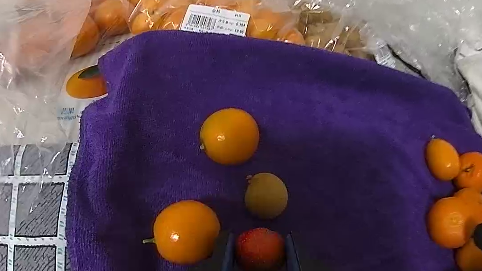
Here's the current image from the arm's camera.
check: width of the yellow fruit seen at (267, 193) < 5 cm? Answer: yes
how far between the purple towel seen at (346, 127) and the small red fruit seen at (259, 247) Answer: 14.1 cm
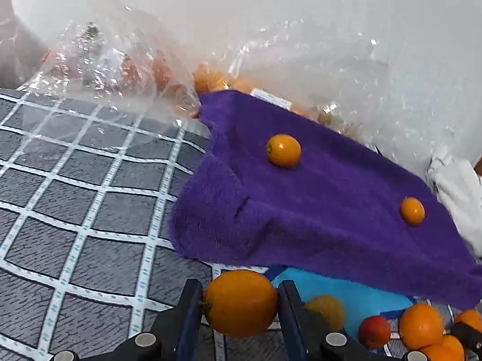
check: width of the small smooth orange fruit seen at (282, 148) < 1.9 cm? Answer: no
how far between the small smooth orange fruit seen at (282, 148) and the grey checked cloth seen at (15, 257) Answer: 23.2 cm
